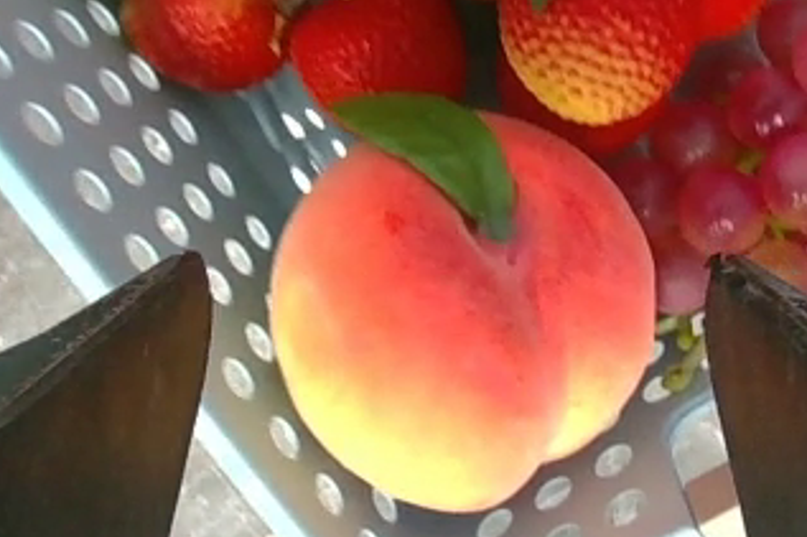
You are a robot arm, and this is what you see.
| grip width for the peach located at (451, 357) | 72 mm. |
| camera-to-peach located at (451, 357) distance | 167 mm. |
